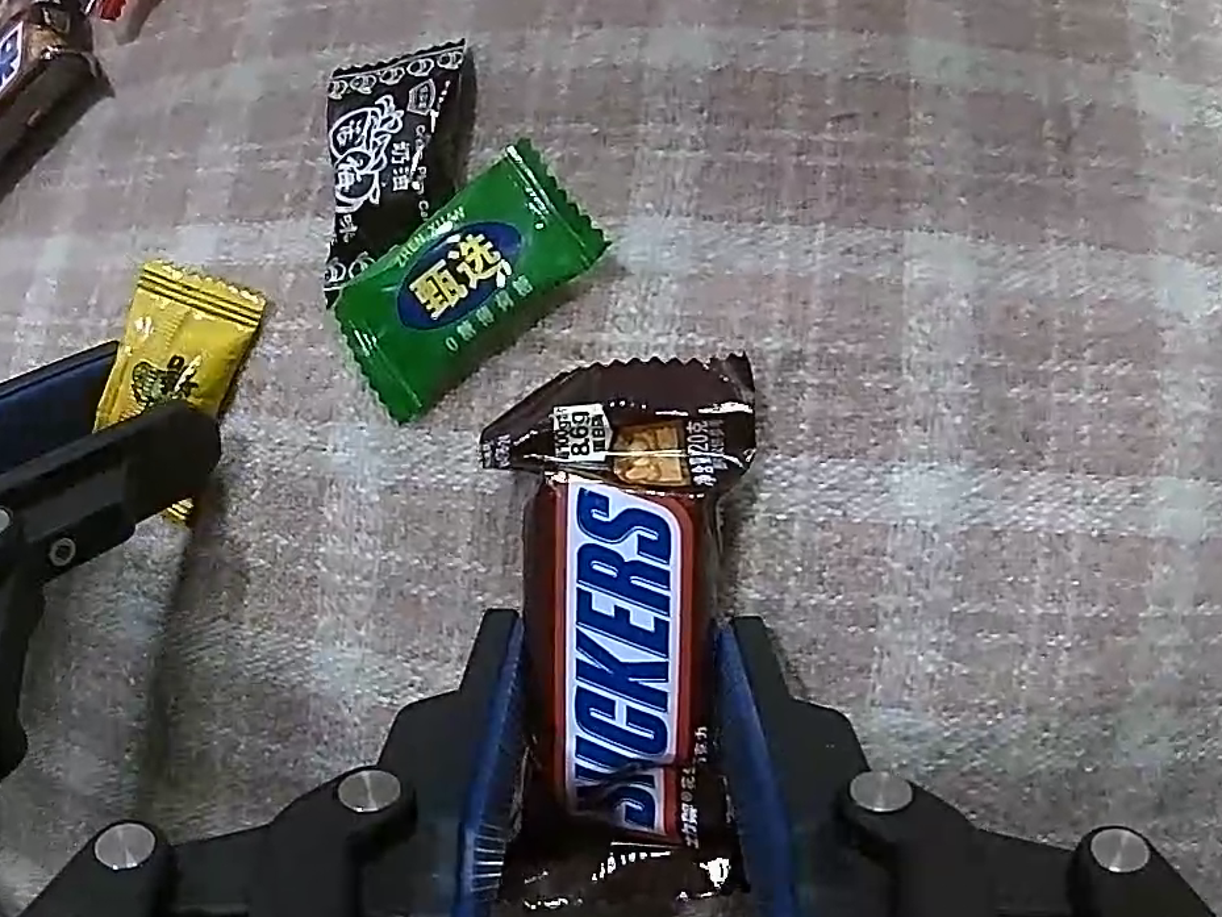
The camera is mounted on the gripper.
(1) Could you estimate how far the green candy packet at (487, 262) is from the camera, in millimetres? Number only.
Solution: 128
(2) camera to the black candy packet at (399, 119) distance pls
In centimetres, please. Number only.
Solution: 13
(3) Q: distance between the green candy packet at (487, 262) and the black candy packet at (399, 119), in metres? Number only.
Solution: 0.03
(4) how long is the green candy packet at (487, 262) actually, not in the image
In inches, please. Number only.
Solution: 2
